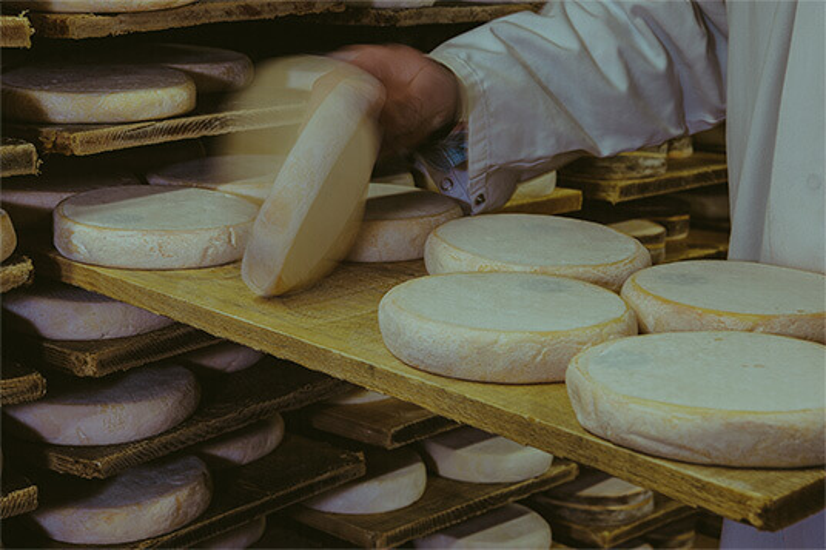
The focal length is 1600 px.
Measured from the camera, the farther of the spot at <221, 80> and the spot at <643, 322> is the spot at <221, 80>.
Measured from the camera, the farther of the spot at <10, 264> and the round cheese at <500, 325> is the spot at <10, 264>.
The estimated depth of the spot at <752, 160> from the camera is 226 centimetres.
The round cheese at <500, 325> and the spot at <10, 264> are 81 centimetres apart.
